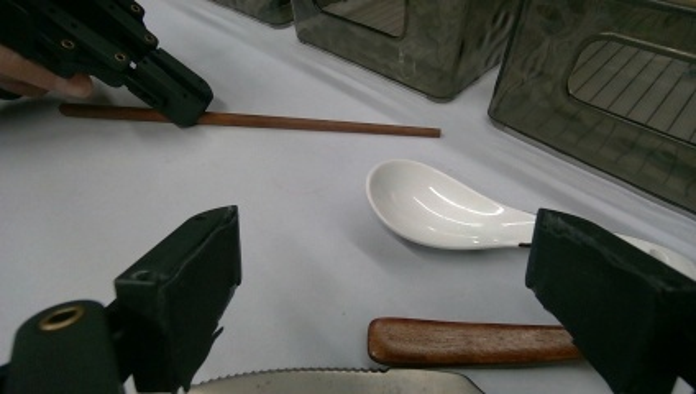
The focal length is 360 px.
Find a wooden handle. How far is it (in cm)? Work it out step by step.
Location: (468, 342)
Opposite edges: (473, 365), (475, 324)
Size in the image = √((475 - 473)² + (365 - 324)²) = 41 px
Real size ≈ 1.3 cm
Depth = focal length · real size / size in the image = 360 · 1.3 / 41 = 11.4 cm
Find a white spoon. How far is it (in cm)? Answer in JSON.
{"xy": [440, 210], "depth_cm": 15.9}
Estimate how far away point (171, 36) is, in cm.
31.9
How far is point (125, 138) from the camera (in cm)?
22.3
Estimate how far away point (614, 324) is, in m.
0.07
